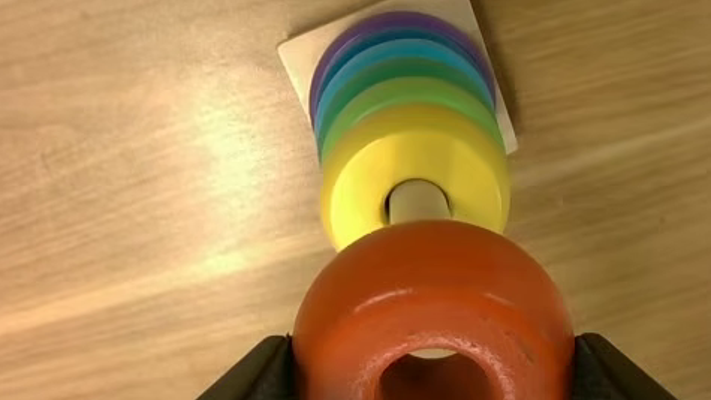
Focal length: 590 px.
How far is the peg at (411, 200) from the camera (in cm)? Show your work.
Real span: about 1.5 cm
Edge pixels: (386, 203), (446, 197)
Apparent span = sqrt((446 - 386)^2 + (203 - 197)^2) = 60 px
Distance = focal length * real span / apparent span = 590 * 1.5 / 60 = 14.8 cm
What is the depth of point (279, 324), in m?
0.32
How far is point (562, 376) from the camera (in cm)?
7.4
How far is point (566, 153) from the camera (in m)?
0.29
